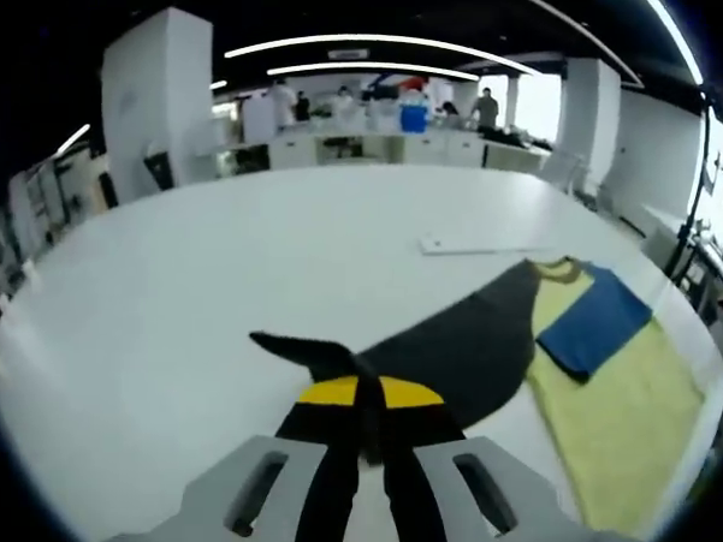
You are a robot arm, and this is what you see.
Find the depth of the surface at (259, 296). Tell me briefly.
The surface at (259, 296) is at a depth of 31.2 centimetres.
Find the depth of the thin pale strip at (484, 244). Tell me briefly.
The thin pale strip at (484, 244) is at a depth of 41.2 centimetres.
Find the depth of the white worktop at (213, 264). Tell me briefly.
The white worktop at (213, 264) is at a depth of 37.3 centimetres.
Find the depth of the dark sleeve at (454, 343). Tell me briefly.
The dark sleeve at (454, 343) is at a depth of 24.5 centimetres.
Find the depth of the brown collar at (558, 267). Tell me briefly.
The brown collar at (558, 267) is at a depth of 34.7 centimetres.
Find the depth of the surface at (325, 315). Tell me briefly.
The surface at (325, 315) is at a depth of 28.7 centimetres.
